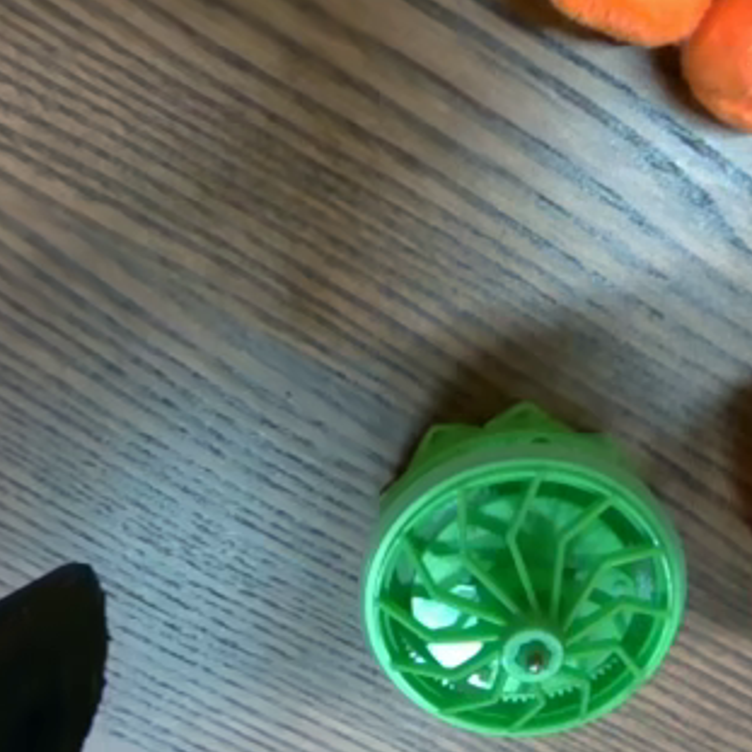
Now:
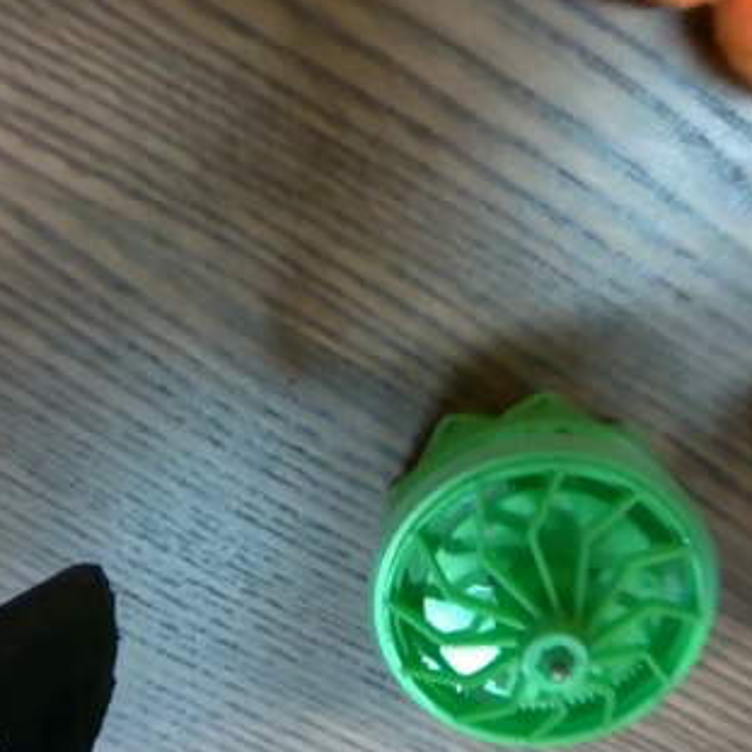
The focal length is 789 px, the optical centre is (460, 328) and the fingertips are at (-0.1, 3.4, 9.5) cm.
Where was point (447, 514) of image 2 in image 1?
[432, 518]
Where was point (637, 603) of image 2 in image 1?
[609, 600]
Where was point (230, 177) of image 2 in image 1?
[230, 203]
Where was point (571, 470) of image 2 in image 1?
[548, 477]
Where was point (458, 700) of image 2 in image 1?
[443, 692]
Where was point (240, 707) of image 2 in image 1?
[239, 702]
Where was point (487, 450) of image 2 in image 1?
[469, 459]
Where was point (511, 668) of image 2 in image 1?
[492, 662]
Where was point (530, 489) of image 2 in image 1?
[510, 495]
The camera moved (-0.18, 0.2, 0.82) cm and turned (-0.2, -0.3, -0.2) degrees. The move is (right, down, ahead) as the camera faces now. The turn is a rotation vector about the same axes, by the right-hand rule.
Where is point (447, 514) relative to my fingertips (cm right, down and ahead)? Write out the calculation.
Match in image 1: (432, 518)
Lens distortion: small
Corrected for the turn = (432, 518) rotated by (0.2, 0.3, 0.2) degrees = (435, 515)
Shift in x = 435 - 447 = -12 px
Pixels from centre = 435 - 460 = -25 px
Depth = (focal length * move right - pixels from centre * move ahead) / shift = (789 * (-0.18) - (-25) * 0.82) / (-12) = (-142.02 - (-20.5)) / (-12) = -121.52 / (-12) = 10.1 cm
Right of the camera = (x - centre x) * depth / focal length = (447 - 460) * 10.1 / 789 = -0.2 cm
Down from the camera = (y - centre y) * depth / focal length = (514 - 328) * 10.1 / 789 = 2.4 cm
From the fingertips = (right, down, depth) - fingertips = (-0.2, 2.4, 10.1) - (-0.1, 3.4, 9.5) = (-0.1, -1.0, 0.6) cm
Between the fingers? maybe
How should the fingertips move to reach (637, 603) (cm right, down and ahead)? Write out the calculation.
Match in image 1: (609, 600)
Lens distortion: small
Corrected for the turn = (609, 600) rotated by (0.2, 0.3, 0.2) degrees = (612, 598)
Shift in x = 612 - 637 = -25 px
Pixels from centre = 612 - 460 = 152 px
Depth = (focal length * move right - pixels from centre * move ahead) / shift = (789 * (-0.18) - 152 * 0.82) / (-25) = (-142.02 - 124.64) / (-25) = -266.66 / (-25) = 10.7 cm
Right of the camera = (x - centre x) * depth / focal length = (637 - 460) * 10.7 / 789 = 2.4 cm
Down from the camera = (y - centre y) * depth / focal length = (603 - 328) * 10.7 / 789 = 3.7 cm
From the fingertips = (right, down, depth) - fingertips = (2.4, 3.7, 10.7) - (-0.1, 3.4, 9.5) = (2.5, 0.3, 1.2) cm
Between the fingers? maybe
